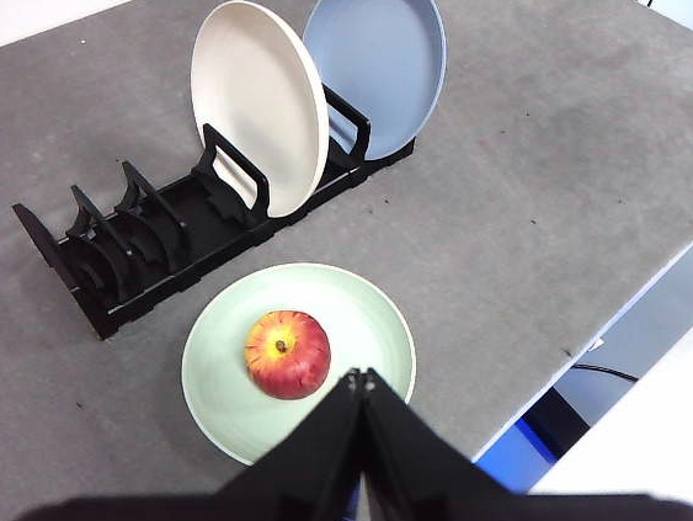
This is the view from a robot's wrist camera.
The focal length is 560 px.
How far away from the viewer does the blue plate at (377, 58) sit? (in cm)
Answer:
62.8 cm
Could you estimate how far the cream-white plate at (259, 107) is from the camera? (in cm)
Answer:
57.1 cm
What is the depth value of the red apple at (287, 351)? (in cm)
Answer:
45.3 cm
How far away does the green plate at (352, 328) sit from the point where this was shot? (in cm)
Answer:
52.7 cm
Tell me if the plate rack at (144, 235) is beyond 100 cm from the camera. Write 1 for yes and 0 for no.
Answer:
0
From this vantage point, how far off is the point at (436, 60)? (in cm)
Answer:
57.1 cm
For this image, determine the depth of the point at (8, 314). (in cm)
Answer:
52.8 cm
